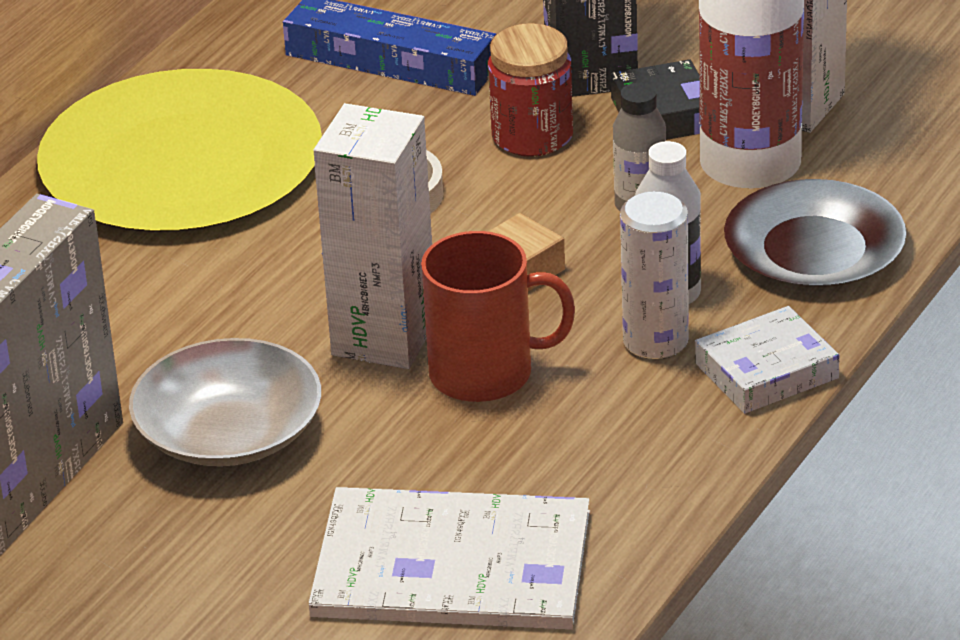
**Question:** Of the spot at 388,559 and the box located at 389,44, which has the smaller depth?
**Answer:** the spot at 388,559

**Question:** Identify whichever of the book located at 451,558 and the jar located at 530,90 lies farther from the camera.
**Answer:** the jar

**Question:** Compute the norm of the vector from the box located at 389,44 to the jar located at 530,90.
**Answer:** 0.19 m

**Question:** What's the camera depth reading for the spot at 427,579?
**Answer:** 2.53 m

